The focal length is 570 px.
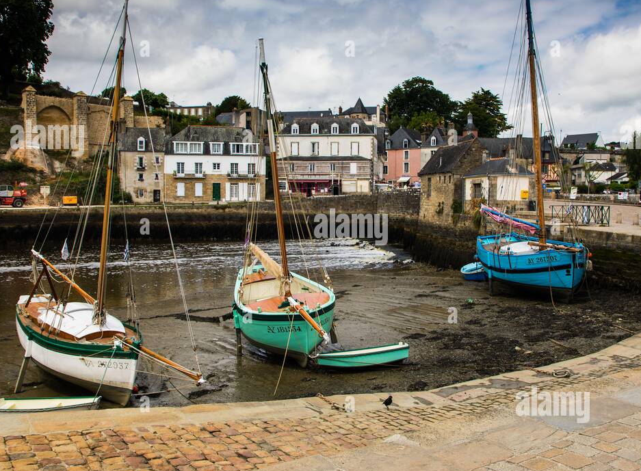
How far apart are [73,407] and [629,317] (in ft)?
49.9

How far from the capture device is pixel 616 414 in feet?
21.8

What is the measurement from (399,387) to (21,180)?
50684 mm

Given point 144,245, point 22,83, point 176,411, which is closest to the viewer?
point 176,411

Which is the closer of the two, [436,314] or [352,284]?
[436,314]

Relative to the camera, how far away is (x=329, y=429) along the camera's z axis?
7.02 metres

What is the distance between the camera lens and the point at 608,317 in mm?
17026

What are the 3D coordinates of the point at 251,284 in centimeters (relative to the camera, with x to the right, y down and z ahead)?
(-203, 144, 1701)

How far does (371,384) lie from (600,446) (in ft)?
20.8

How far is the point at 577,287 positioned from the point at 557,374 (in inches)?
505

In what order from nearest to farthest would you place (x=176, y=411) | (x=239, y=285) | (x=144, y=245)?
(x=176, y=411), (x=239, y=285), (x=144, y=245)

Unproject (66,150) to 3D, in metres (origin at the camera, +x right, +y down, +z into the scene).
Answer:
(-26.66, -8.86, 62.25)

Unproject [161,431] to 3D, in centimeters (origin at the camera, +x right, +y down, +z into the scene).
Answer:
(-187, 232, 679)

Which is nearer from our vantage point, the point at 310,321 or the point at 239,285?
the point at 310,321

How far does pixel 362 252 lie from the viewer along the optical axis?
39539 millimetres

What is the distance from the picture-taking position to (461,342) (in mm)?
14981

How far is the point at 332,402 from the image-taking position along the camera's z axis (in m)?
8.47

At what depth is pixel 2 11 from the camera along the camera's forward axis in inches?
2386

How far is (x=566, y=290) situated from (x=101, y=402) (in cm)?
1534

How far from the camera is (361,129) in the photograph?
61778 mm

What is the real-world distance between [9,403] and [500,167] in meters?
31.3

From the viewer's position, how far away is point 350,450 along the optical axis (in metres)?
6.15

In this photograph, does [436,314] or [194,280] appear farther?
[194,280]
